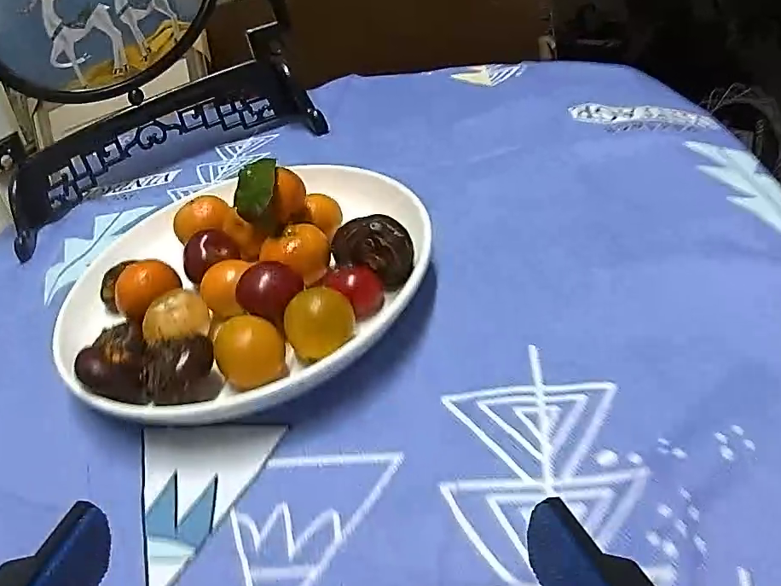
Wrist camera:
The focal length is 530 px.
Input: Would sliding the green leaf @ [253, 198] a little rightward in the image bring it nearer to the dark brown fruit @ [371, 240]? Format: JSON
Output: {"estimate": "yes"}
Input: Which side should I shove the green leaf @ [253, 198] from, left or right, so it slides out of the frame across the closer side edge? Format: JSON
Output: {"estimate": "right"}
